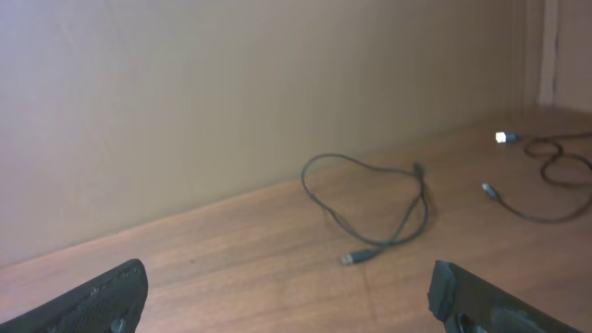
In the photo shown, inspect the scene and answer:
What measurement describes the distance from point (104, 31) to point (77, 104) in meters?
0.151

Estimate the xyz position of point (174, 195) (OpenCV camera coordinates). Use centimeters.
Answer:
(-26.2, 6.6, 66.2)

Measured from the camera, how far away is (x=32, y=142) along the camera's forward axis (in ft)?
1.953

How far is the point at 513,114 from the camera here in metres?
0.610

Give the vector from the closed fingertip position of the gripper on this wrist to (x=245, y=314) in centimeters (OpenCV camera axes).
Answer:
(-5.7, 14.4, 26.3)

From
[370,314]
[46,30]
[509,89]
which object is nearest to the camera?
[370,314]

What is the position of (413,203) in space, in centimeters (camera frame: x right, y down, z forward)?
(18.3, 5.7, 45.3)

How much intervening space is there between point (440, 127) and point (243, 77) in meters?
0.424

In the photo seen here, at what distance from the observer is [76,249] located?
0.659 m

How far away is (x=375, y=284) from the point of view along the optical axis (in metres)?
0.341

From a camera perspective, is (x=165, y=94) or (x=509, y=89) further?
(x=509, y=89)

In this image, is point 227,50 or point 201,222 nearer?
point 227,50

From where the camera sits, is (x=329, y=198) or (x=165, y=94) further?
(x=165, y=94)

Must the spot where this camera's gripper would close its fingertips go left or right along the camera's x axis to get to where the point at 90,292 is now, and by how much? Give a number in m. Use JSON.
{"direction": "left", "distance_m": 0.047}

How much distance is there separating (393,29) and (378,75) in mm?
86

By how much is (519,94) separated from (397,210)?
1.379ft

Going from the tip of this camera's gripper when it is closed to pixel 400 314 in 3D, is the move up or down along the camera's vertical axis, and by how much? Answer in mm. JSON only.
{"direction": "down", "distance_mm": 115}

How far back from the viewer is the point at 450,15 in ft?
1.818

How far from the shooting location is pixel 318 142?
63.4cm

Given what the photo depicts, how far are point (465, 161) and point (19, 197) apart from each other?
893 mm

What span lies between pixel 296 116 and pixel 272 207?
0.624 feet

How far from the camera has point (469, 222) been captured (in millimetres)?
382

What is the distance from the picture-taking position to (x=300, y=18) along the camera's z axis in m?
0.540

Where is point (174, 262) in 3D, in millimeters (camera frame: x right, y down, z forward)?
(-199, 162, 501)

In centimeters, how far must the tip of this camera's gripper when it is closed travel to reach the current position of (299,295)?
29.2

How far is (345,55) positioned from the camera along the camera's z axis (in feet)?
1.871

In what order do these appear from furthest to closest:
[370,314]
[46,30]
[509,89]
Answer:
[509,89] > [46,30] > [370,314]
